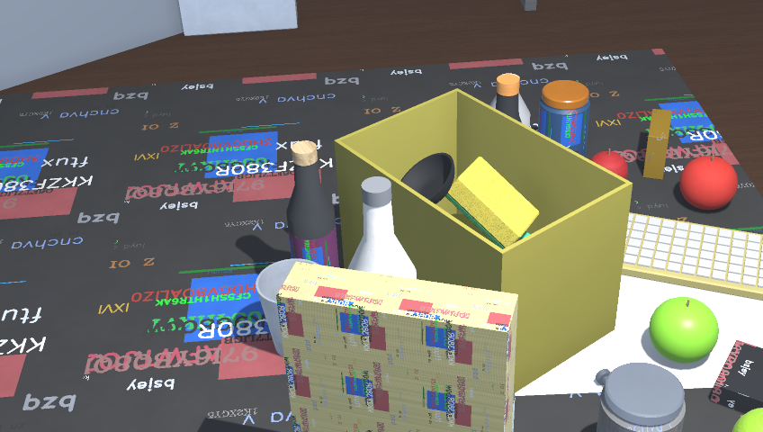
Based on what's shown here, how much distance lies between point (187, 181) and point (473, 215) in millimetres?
551

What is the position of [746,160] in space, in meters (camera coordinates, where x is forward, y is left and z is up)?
(2.691, -0.965, 0.146)

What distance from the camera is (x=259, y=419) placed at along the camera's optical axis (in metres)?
1.174

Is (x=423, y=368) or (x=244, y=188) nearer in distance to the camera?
(x=423, y=368)

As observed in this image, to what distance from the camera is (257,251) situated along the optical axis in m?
1.437

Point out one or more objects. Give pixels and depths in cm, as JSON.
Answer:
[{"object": "bottle", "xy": [310, 211], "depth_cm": 124.3}, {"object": "sponge", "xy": [491, 203], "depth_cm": 122.3}]

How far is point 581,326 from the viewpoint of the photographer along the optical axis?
1219mm

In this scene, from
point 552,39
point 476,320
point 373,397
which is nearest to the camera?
point 476,320

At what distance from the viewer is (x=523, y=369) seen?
3.869 ft

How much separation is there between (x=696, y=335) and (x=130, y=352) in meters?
0.687

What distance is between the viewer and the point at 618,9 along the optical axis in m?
3.493

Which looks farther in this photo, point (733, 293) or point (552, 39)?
point (552, 39)

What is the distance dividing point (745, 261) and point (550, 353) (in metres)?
0.334

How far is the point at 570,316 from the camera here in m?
1.193

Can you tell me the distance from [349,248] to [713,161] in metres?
0.538

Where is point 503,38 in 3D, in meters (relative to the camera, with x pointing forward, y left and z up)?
(3.347, -0.401, 0.585)

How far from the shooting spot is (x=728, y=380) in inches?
45.53

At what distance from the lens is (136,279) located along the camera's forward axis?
139.6 cm
